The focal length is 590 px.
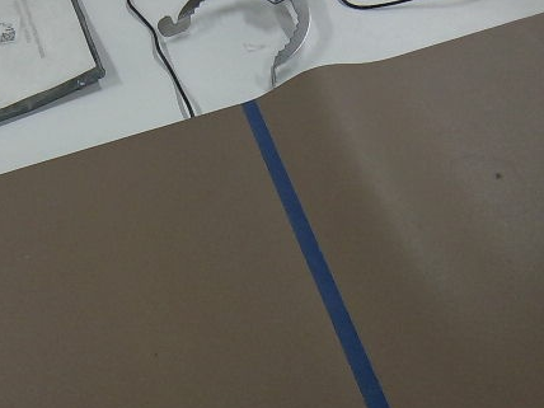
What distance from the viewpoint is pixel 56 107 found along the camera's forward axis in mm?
569

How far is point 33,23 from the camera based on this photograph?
25.16 inches

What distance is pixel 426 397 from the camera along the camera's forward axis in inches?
11.27

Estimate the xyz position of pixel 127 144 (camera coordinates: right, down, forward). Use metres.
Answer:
(-0.097, -0.040, 0.394)

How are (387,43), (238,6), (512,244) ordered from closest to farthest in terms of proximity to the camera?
1. (512,244)
2. (387,43)
3. (238,6)

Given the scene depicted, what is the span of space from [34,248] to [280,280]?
15.2 centimetres

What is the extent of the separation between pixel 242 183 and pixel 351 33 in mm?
290

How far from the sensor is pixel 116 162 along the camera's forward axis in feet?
1.266

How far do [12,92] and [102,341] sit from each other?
0.364m

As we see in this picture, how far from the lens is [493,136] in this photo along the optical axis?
0.375 metres

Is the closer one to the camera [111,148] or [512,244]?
[512,244]

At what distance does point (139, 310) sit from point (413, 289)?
0.150m

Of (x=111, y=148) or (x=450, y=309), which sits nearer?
(x=450, y=309)

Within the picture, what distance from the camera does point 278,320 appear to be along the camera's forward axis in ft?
1.031

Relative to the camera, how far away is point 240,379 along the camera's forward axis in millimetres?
297

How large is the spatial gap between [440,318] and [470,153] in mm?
113

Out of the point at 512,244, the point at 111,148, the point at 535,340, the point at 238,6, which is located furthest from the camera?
the point at 238,6

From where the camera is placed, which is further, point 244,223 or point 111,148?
point 111,148

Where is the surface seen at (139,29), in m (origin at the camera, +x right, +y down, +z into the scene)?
(-0.139, -0.182, 0.624)

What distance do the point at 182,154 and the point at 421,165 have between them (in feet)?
0.494

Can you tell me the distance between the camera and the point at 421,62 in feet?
1.361

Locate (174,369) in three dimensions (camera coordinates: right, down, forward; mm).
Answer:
(-51, 86, 303)

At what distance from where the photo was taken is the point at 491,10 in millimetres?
600
